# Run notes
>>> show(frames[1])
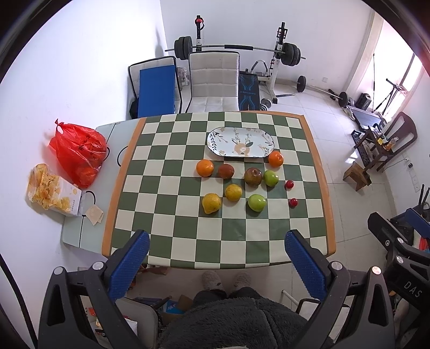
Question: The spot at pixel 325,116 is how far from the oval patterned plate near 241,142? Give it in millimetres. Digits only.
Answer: 2037

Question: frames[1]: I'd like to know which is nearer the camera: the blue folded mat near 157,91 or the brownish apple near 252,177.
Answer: brownish apple

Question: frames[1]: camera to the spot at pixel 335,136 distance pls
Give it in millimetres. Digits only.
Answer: 1671

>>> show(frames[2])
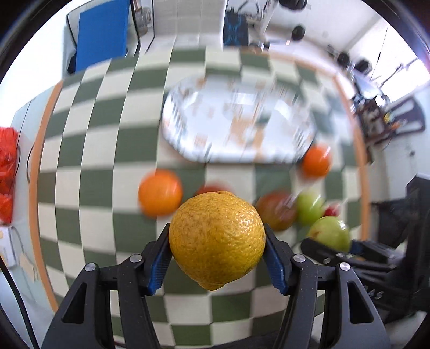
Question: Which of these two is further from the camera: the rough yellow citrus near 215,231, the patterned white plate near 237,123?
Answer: patterned white plate

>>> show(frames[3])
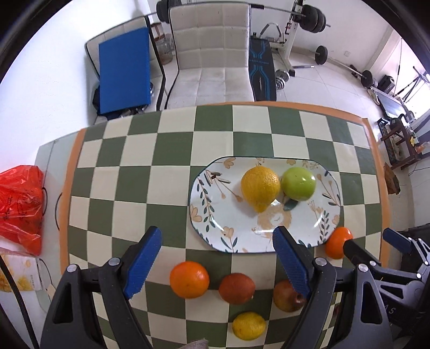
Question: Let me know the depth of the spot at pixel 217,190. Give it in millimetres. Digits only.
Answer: 280

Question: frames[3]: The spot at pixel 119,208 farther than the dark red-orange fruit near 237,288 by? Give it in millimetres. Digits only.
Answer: 84

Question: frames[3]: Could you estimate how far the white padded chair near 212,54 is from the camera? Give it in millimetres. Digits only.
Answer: 688

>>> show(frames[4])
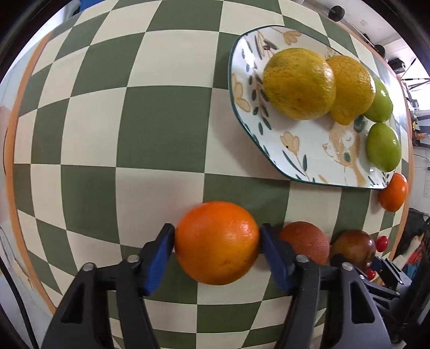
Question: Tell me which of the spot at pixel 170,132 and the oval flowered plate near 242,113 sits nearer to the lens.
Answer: oval flowered plate near 242,113

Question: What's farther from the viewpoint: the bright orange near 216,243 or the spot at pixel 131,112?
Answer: spot at pixel 131,112

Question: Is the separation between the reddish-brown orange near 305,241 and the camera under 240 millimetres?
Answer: Yes

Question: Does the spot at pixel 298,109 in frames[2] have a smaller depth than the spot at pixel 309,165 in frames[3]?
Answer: No

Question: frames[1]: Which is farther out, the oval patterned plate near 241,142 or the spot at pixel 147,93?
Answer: spot at pixel 147,93

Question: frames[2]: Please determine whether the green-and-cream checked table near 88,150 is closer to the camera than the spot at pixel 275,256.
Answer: No

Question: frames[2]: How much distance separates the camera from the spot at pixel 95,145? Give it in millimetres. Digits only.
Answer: 266

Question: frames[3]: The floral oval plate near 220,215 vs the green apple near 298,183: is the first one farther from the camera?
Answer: Yes

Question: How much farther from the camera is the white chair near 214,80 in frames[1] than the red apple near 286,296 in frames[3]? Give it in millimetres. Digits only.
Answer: 969

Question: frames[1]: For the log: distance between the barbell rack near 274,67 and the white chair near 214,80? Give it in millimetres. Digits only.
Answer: 1177

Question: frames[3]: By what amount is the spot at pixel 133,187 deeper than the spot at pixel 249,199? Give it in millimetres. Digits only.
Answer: 62

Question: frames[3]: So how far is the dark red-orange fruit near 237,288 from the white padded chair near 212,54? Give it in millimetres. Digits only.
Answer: 974

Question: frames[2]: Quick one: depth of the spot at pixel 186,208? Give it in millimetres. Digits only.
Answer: 93

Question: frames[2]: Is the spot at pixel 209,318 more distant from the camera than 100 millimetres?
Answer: Yes

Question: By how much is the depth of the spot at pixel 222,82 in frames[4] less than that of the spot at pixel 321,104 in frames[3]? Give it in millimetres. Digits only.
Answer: 1071

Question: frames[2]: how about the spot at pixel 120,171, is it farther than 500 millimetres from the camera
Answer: No

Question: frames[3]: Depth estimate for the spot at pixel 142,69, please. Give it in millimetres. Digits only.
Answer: 590

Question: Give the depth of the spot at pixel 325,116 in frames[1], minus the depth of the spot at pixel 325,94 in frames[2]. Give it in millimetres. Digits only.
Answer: 1473

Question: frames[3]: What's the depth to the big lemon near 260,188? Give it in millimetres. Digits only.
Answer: 225

